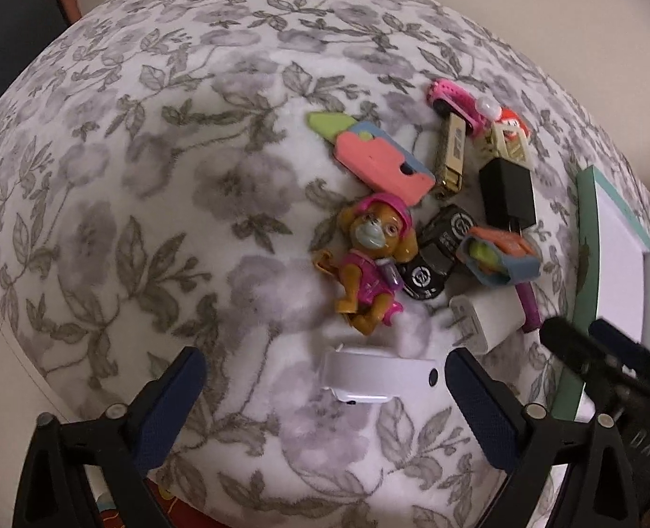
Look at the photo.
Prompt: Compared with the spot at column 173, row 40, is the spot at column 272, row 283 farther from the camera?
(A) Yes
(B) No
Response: (B) No

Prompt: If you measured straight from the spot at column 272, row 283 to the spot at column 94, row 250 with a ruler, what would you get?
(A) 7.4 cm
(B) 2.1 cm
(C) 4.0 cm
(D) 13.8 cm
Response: (D) 13.8 cm

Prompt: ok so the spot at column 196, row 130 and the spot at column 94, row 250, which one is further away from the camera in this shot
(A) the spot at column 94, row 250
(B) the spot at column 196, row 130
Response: (B) the spot at column 196, row 130

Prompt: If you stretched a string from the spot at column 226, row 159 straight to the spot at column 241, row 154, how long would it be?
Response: 1.2 cm

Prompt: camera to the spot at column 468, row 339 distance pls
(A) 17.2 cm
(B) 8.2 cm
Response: (A) 17.2 cm

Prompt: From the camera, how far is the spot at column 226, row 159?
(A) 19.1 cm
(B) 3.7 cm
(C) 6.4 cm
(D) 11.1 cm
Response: (A) 19.1 cm

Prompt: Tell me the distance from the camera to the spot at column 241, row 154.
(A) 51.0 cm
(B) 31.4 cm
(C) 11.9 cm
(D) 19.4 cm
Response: (D) 19.4 cm

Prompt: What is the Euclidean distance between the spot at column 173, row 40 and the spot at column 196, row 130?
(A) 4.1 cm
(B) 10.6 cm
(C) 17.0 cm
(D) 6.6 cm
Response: (C) 17.0 cm

